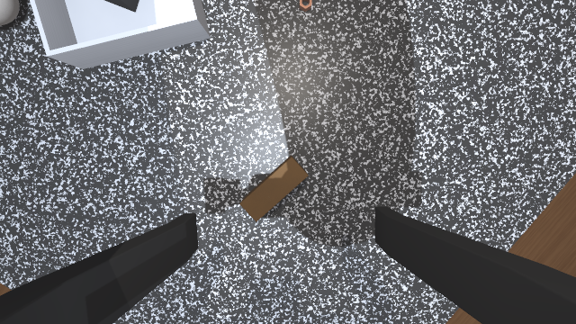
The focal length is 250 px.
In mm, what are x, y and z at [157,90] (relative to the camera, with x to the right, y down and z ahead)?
(-147, -81, 278)

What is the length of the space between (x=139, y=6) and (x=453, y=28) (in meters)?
0.345

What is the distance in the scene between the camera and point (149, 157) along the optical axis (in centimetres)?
28.4

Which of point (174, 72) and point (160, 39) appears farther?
point (174, 72)

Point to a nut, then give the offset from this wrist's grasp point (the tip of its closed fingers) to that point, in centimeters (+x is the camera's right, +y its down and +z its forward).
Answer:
[305,7], offset (2.0, -20.7, 11.3)

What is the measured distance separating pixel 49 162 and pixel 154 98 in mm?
144

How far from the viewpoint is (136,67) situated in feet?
0.906

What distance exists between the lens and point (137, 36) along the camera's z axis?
23.7 centimetres

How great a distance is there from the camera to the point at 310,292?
299 mm

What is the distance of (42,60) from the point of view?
275mm

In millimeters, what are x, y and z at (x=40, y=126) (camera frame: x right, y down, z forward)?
(-283, -41, 281)

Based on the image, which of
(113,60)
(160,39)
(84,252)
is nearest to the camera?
(160,39)

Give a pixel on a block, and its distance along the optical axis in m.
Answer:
(274,188), 0.252 m

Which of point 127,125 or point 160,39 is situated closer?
point 160,39

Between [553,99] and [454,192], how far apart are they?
0.152 m

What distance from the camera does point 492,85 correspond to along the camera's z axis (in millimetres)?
280

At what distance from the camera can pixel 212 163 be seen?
285mm

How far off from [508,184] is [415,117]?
0.449 feet

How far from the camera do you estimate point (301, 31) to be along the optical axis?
0.274 m
